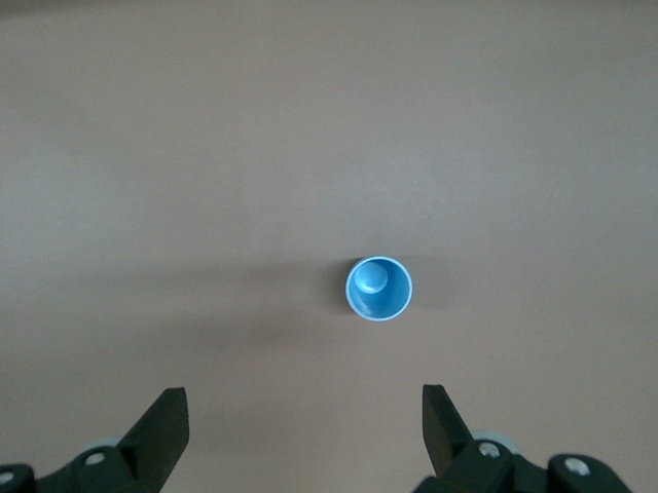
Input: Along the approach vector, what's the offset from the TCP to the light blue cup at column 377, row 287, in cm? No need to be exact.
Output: It's 41 centimeters.
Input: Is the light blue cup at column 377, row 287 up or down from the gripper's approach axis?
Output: Move the gripper down.
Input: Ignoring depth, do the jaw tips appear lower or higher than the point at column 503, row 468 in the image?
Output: The jaw tips are higher in the image.
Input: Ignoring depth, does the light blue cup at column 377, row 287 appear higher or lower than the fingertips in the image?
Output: The light blue cup at column 377, row 287 is higher in the image.
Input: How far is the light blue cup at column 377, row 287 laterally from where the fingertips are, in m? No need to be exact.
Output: Around 0.08 meters right.
